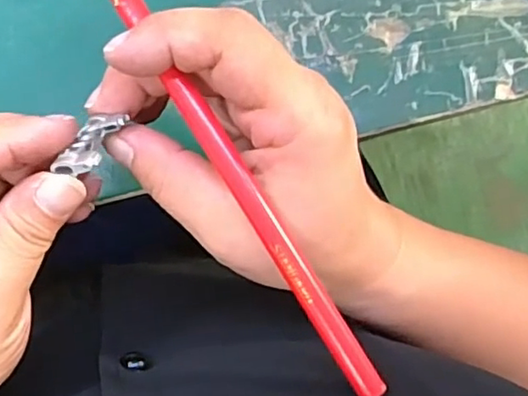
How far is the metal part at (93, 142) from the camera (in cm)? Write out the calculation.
Opposite edges: (117, 114), (69, 176)
True size ≈ 2.6 cm
Size in pixels = √((117 − 69)² + (176 − 114)²) = 78 px
Focal length ≈ 600 px
Depth = focal length × true size ÷ size in pixels = 600 × 2.6 ÷ 78 = 20.0 cm
